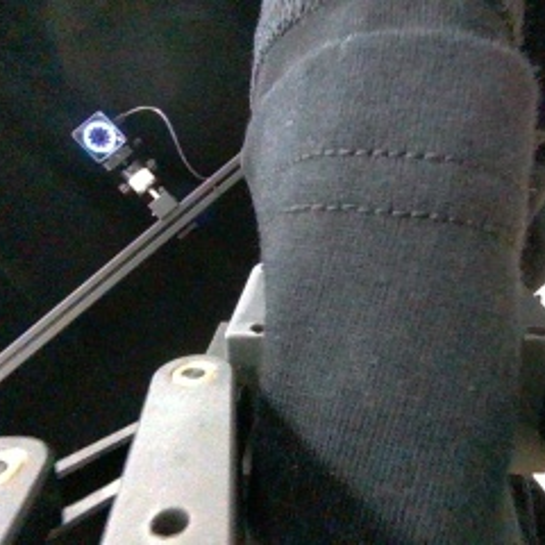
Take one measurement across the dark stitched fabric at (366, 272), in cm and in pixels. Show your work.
Actual span ≈ 3.7 cm
Edges: (266, 272), (518, 272)
Apparent span = 518 − 266 = 252 px
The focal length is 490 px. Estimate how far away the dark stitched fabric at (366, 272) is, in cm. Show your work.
Depth = focal length × actual span ÷ apparent span = 490 × 3.7 ÷ 252 = 7.2 cm
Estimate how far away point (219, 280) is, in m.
1.04
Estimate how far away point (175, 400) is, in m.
0.07
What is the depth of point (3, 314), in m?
1.01
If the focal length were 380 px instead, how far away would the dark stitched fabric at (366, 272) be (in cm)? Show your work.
Depth = focal length × actual span ÷ apparent span = 380 × 3.7 ÷ 252 = 5.6 cm
